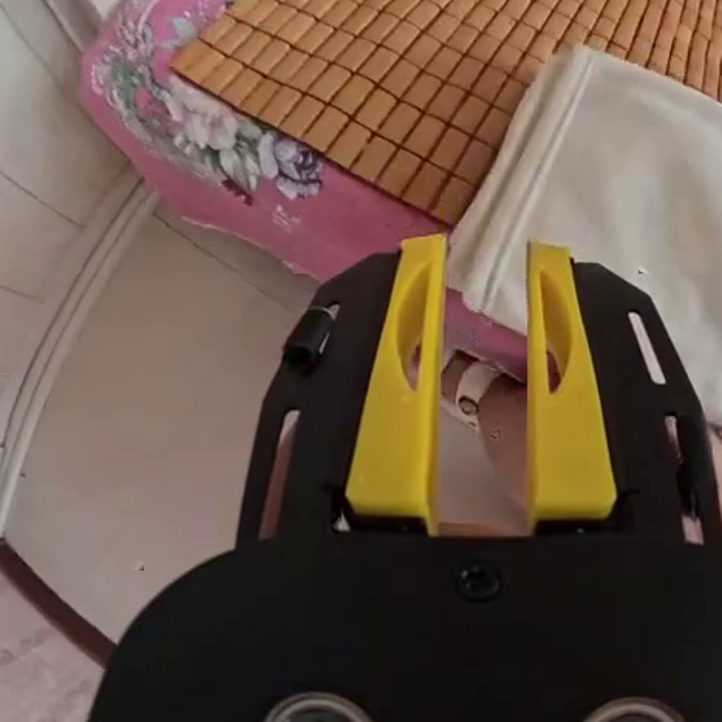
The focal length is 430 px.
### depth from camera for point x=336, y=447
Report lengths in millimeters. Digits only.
78

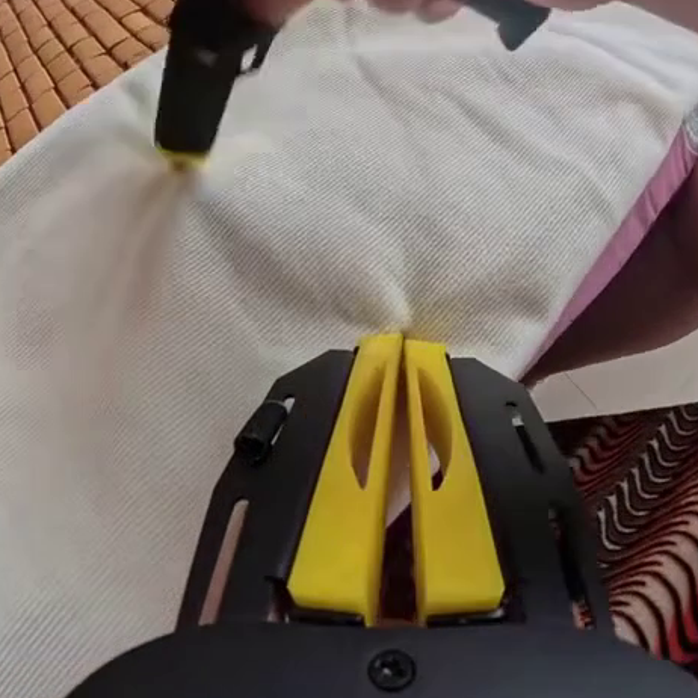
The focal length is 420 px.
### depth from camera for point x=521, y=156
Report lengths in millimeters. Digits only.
196

